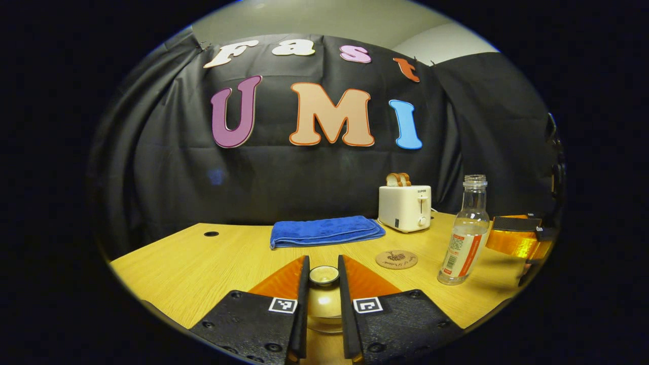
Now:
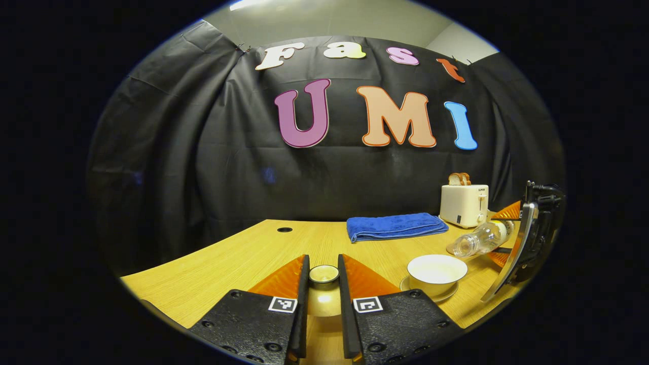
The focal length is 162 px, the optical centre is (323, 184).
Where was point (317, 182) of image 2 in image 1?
[243, 184]
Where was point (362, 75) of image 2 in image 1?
[303, 72]
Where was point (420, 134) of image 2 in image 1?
[355, 132]
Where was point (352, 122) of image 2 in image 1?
[283, 120]
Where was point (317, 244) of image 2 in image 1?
[236, 249]
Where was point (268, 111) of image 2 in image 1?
[204, 110]
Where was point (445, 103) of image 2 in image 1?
[390, 101]
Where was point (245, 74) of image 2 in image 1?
[193, 72]
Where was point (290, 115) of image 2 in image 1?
[222, 113]
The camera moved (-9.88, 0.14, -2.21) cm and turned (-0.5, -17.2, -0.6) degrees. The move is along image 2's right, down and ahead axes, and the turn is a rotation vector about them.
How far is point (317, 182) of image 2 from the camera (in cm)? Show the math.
Same point in image 1: (243, 184)
Lens distortion: too large to triangulate
Depth by eye: about 65.3 cm
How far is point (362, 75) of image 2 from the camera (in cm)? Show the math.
Same point in image 1: (303, 72)
Lens distortion: too large to triangulate
Depth by eye: about 57.8 cm
